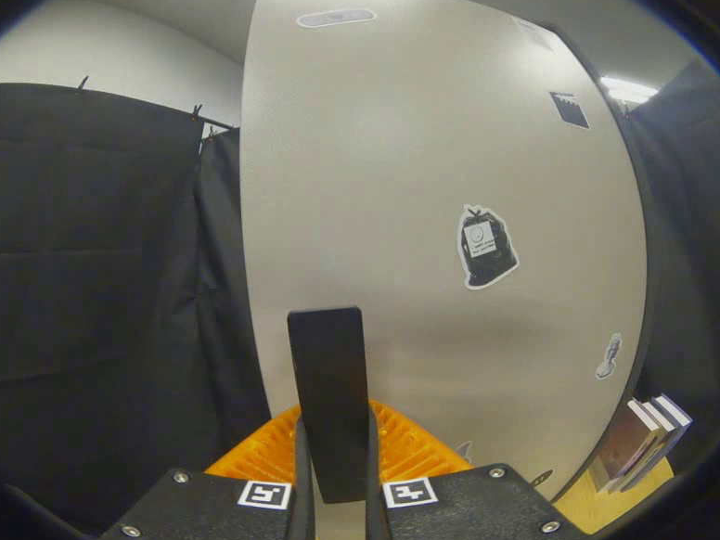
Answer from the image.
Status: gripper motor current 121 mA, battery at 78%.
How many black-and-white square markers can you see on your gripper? There are two square markers, one on each side of my gripper.
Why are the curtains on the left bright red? The curtains on the left aren't red; they're black.
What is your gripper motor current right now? My gripper motor current is 121 mA.
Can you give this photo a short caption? Gripper facing a pale panel with stickers
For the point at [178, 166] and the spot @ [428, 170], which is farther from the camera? The point at [178, 166]
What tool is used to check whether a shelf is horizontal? A spirit level
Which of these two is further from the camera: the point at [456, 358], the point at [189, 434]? The point at [189, 434]
